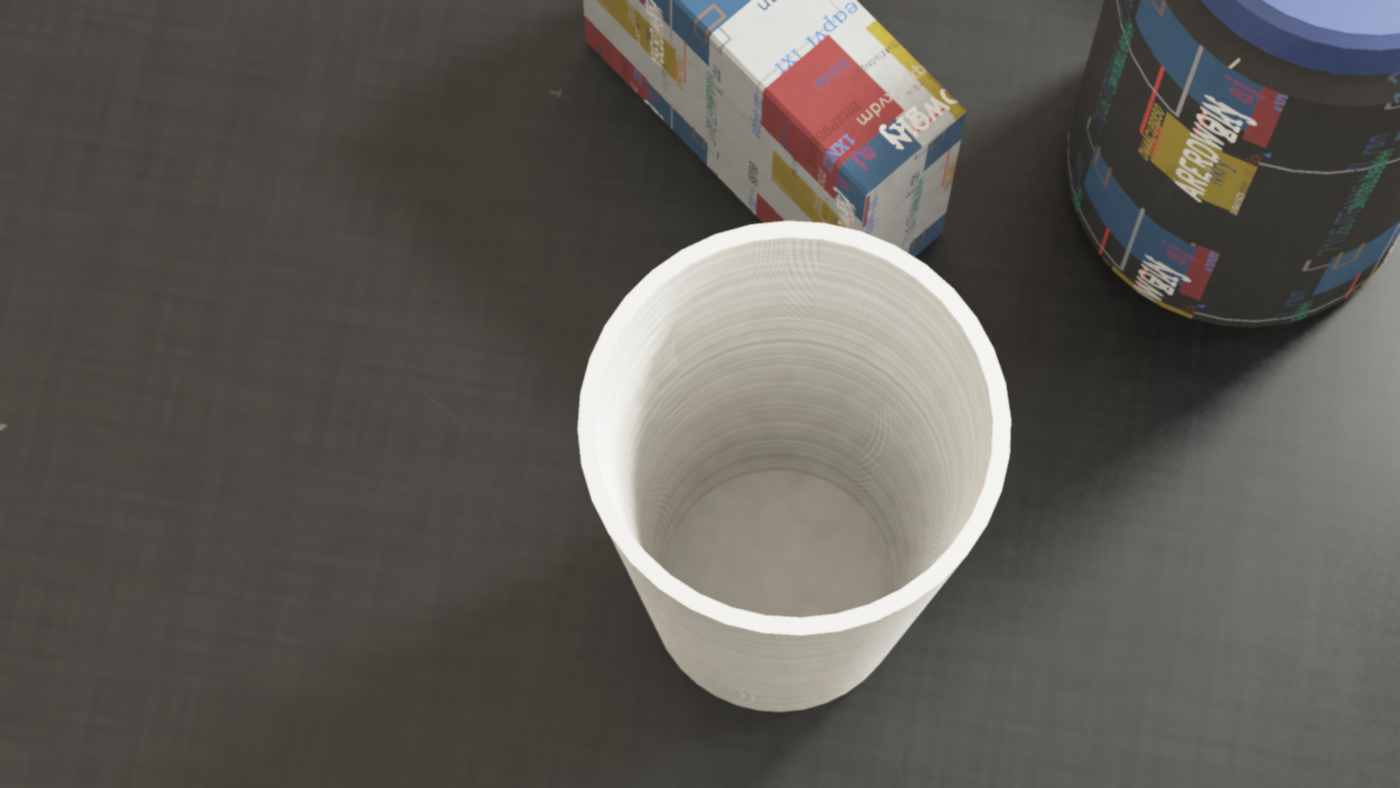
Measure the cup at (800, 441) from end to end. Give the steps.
Real span ≈ 8.3 cm
Edge pixels: (701, 241), (899, 638)
Span in the image = √((899 − 701)² + (638 − 241)²) = 444 px
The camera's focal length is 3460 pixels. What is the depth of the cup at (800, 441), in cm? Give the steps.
Depth = focal length × real span / span in the image = 3460 × 8.3 / 444 = 64.7 cm
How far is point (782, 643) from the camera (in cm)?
60.7
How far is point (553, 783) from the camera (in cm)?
70.2
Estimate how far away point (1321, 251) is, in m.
0.684
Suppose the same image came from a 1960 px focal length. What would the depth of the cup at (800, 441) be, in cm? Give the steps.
Depth = focal length × real span / span in the image = 1960 × 8.3 / 444 = 36.6 cm
